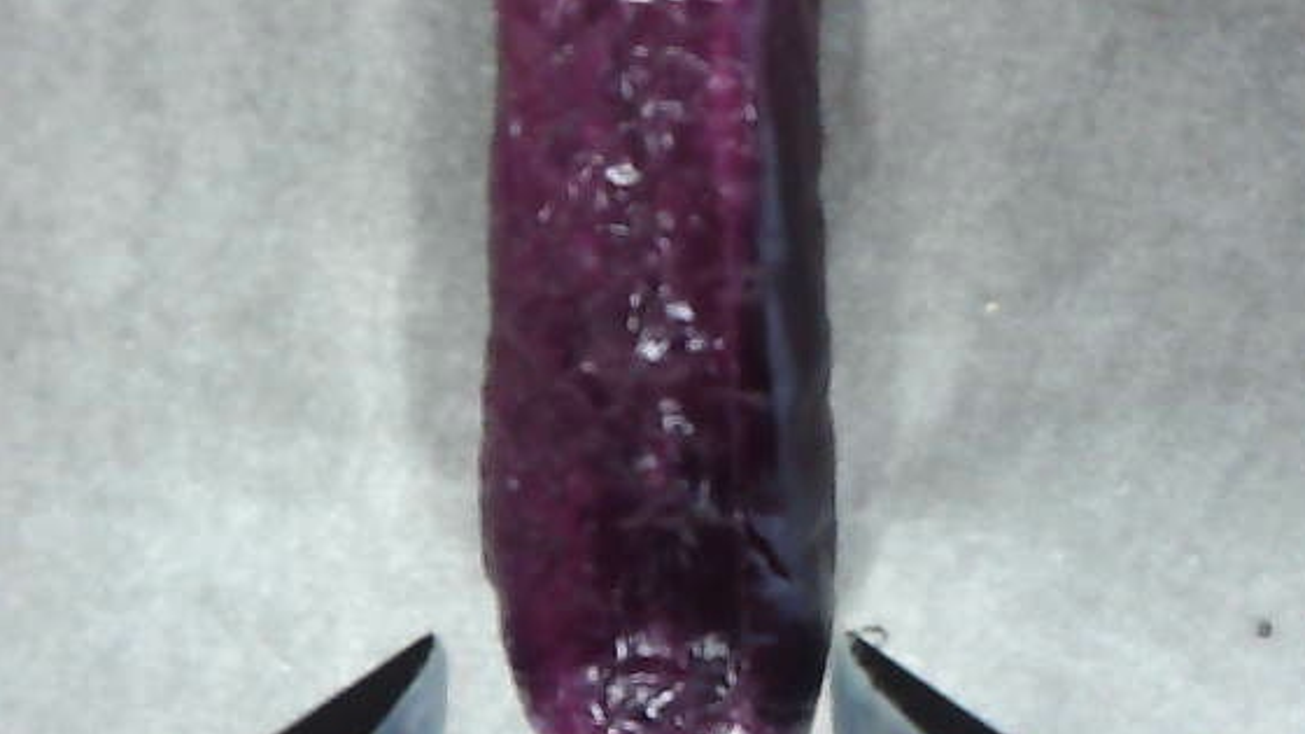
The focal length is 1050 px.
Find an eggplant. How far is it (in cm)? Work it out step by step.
Position in the image: (653, 369)
Edges: (485, 368), (826, 368)
Size in the image = 826 - 485 = 341 px
Real size: about 3.9 cm
Depth = focal length * real size / size in the image = 1050 * 3.9 / 341 = 12.0 cm
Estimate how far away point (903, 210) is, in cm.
14.2
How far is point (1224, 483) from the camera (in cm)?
15.2
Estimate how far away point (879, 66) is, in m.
0.137
